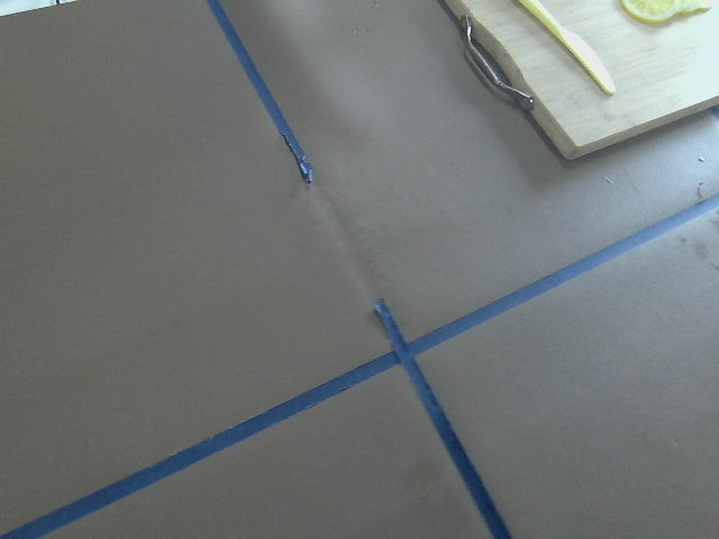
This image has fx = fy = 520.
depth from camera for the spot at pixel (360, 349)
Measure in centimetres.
The spot at pixel (360, 349) sits about 35.4 cm away.

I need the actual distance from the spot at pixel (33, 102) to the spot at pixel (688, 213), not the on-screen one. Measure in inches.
Just about 21.5 in.

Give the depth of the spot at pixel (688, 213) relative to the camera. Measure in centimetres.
About 45.0 cm.

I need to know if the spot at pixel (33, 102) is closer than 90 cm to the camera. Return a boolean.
True

